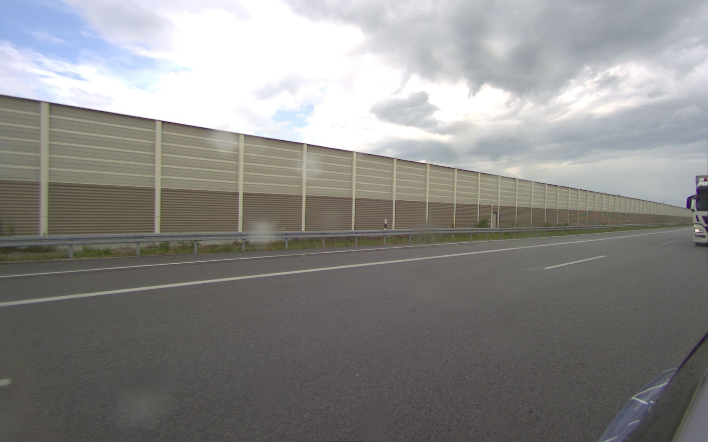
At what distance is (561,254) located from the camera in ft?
47.8

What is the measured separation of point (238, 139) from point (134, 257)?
8686 millimetres

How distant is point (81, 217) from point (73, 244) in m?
1.11

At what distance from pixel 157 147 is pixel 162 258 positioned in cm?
671

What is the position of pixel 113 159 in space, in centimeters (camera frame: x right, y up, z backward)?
(-1017, 238, -1580)

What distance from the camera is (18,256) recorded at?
12.7 metres

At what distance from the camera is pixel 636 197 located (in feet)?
244

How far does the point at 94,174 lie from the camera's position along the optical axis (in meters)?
15.4

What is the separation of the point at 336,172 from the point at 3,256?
1627 centimetres

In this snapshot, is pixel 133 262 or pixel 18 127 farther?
pixel 18 127

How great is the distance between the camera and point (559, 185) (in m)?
47.9

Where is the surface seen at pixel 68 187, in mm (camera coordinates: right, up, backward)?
(-11277, 1122, -14672)

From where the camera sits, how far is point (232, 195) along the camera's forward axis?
62.6 ft

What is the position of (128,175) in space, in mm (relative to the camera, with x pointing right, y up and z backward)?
(-9744, 1742, -16195)

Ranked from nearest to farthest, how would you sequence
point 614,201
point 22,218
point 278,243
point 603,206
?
point 22,218 → point 278,243 → point 603,206 → point 614,201

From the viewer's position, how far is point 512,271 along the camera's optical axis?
9939 mm

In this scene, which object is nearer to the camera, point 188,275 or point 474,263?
point 188,275

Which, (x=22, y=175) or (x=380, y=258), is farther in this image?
(x=22, y=175)

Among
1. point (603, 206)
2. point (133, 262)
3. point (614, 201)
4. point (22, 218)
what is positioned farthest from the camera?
point (614, 201)

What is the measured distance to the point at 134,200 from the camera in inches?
638

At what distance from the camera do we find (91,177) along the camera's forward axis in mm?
15312

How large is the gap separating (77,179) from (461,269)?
15.3 meters

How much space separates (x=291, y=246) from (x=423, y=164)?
15.2m
